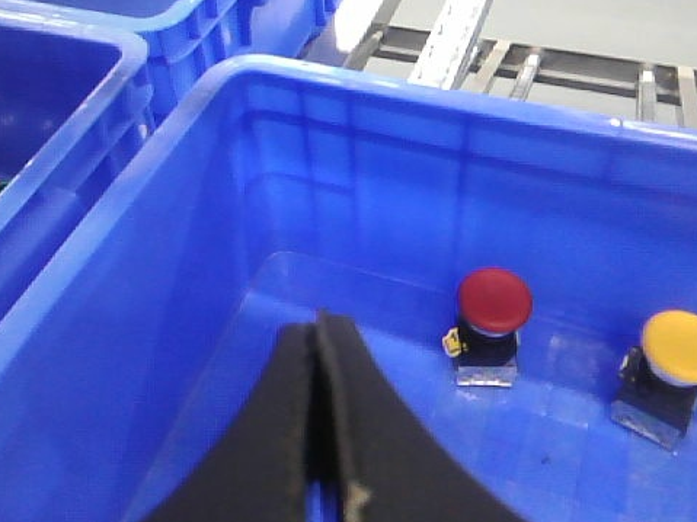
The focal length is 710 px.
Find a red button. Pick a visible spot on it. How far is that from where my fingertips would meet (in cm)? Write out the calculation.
Where the fingertips would meet: at (318, 373), depth ≈ 11.7 cm
Red button: at (494, 297), depth ≈ 35.9 cm
Forward = object depth - fingertip depth = 35.9 - 11.7 = 24.2 cm
Right of the fingertips ≈ 8.9 cm
Down from the fingertips ≈ 2.7 cm
Total distance = √(forward² + right² + down²) = √(24.2² + 8.9² + 2.7²) = 25.9 cm
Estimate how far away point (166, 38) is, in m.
0.422
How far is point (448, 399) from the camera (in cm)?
40.0
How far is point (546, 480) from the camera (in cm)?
36.6
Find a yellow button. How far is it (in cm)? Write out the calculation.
Pixel: (684, 348)
Edge pixels: (686, 311), (686, 384)
Size in the image = 384 - 311 = 73 px
Real size ≈ 3.4 cm
Distance = focal length · real size / size in the image = 710 · 3.4 / 73 = 33.1 cm
